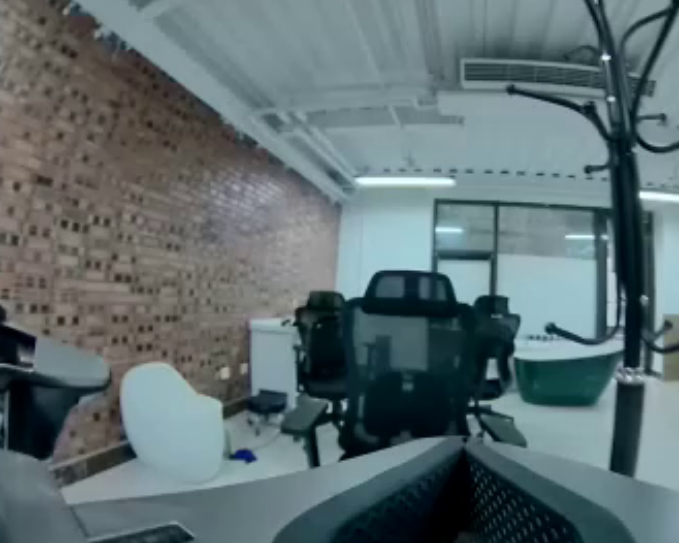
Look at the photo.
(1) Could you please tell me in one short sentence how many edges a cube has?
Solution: A cube has twelve edges.
(2) Could you estimate how far the spot at 225,424 is from the camera? Roughly is fine. Tell me briefly.
Solution: The camera is 10 ft from the spot at 225,424.
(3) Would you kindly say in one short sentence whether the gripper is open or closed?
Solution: The gripper appears closed, with its finger tips meeting.
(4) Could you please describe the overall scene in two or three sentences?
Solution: This is an indoor, office-like room with several dark office chairs in the middle and a white rounded chair on the left. A black coat rack stands on the right, in front of a tub-like object and large framed glass panels. A textured wall runs along the left side, and bright strip lights hang below a pale ceiling.
(5) Identify the one closer to the camera: the stand at 626,230 or the spot at 308,387. Tell me briefly.
Solution: The stand at 626,230 is closer to the camera.
(6) Out of the spot at 655,459 and the spot at 250,418, which is closer in? Tell me briefly.
Solution: The spot at 655,459 sits closer.
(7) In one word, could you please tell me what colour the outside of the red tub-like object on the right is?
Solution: Green.
(8) whats closer to the camera the spot at 411,176 or the spot at 197,329
Tell me briefly.
Solution: The spot at 197,329 is closer.
